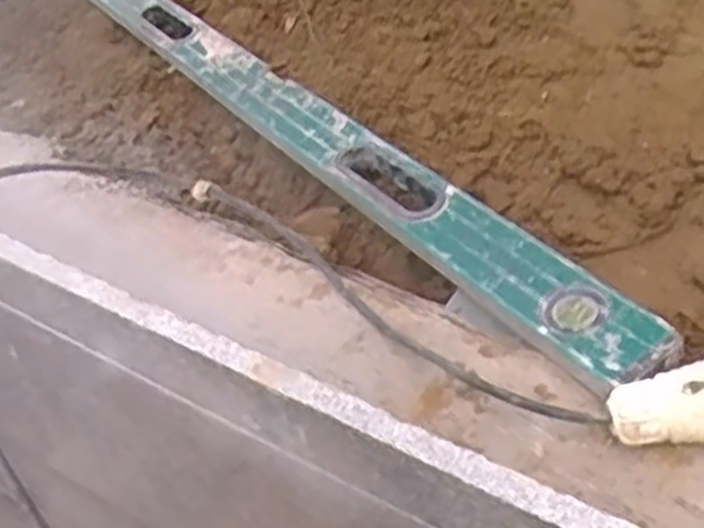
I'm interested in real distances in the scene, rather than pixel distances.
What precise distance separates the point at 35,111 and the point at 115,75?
100 millimetres

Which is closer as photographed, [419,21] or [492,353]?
[492,353]

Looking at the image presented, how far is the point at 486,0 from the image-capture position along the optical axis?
103.3 centimetres

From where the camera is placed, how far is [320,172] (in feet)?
2.550

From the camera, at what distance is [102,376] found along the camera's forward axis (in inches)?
23.19

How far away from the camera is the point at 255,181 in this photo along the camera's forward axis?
88.6cm

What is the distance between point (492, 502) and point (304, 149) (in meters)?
0.456

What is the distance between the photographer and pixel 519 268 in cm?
62.6

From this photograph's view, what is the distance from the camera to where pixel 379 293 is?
25.82 inches

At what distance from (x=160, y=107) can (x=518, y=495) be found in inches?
25.64

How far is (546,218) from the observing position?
80.9 cm

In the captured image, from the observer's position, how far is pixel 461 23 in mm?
1018

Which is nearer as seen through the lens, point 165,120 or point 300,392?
point 300,392

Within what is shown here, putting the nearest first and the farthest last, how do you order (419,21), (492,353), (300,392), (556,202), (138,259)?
(300,392)
(492,353)
(138,259)
(556,202)
(419,21)

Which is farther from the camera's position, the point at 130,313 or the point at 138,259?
the point at 138,259

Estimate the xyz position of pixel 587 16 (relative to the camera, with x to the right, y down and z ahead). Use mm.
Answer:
(271, -286, 1027)

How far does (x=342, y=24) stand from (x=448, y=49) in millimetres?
125

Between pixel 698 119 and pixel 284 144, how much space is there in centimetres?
43.2

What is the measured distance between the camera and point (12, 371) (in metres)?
0.698

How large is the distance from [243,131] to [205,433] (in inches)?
18.86

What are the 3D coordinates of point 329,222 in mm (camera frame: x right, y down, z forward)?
(-18, -34, 720)

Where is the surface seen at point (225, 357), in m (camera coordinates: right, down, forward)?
(-0.068, 0.050, 0.473)

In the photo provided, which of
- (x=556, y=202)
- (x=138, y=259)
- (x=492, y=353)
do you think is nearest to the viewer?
(x=492, y=353)
